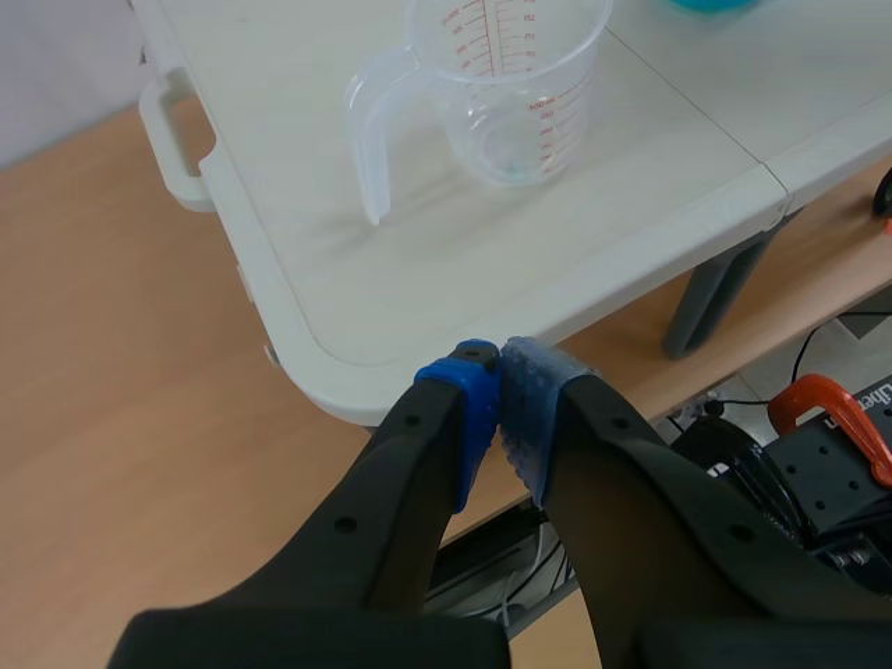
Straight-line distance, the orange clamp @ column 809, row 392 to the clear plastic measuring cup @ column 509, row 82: 0.365 m.
